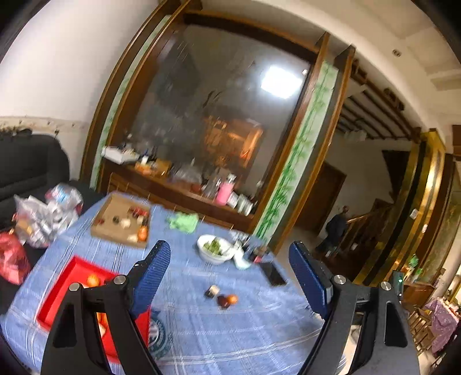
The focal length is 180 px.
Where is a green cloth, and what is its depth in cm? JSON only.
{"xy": [184, 222], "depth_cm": 80.1}
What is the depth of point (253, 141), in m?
1.20
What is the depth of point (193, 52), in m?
1.03
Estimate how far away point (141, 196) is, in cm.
108.2
